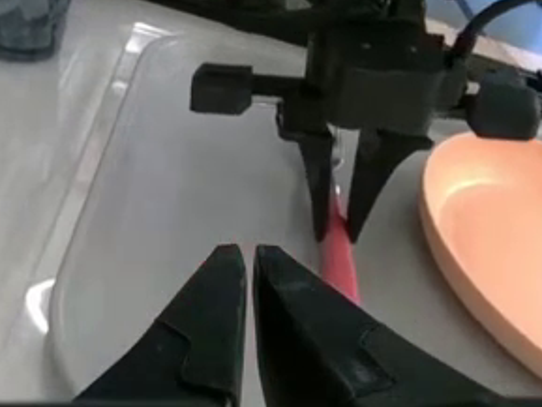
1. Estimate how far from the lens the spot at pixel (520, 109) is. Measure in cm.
31.7 cm
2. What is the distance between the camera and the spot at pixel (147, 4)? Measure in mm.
554 mm
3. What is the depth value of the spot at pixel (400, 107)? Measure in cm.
28.0 cm
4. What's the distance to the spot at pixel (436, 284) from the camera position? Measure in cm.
38.4 cm
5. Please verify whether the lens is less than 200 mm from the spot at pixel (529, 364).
nope
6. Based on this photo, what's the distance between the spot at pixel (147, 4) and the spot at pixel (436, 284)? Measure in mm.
360 mm
